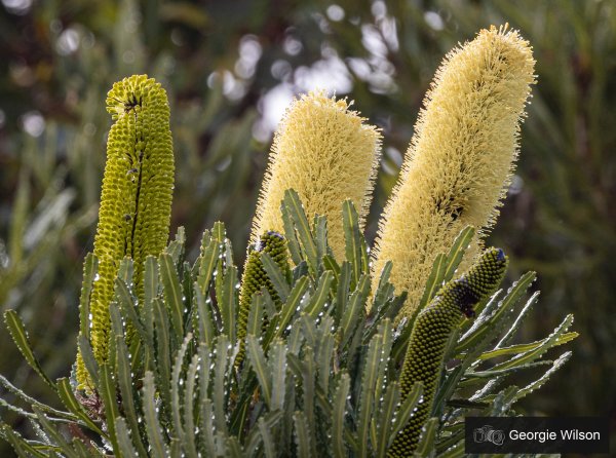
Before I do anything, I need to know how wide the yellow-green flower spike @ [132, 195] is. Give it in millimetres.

49 millimetres

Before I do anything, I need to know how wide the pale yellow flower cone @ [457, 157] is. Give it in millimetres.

79 millimetres

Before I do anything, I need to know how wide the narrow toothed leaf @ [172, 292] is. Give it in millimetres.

12 millimetres

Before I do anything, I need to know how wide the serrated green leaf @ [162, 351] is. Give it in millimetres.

10 millimetres

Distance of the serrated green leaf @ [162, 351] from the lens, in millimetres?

999 millimetres

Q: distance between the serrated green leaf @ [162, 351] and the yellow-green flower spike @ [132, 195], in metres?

0.116 metres

